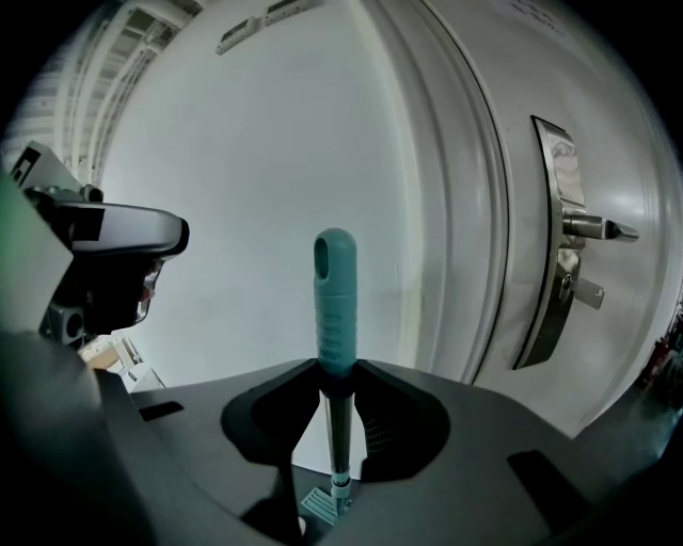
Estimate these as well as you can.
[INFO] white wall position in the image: (235, 160)
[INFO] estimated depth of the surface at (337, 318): 8.7 centimeters
